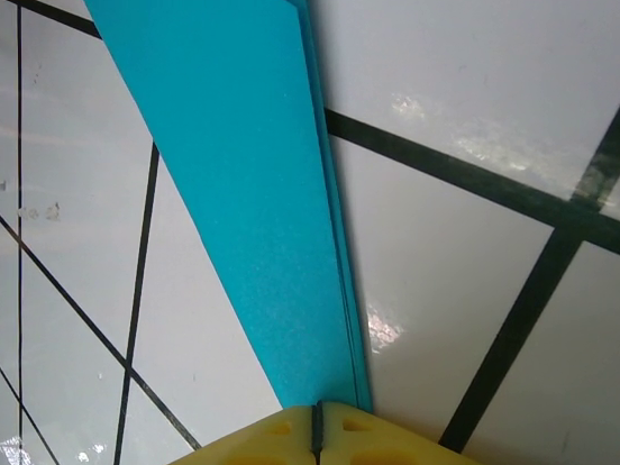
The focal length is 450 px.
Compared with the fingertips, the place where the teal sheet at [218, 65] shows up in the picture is higher.
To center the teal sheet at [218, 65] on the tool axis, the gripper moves 1in left and 3in up.
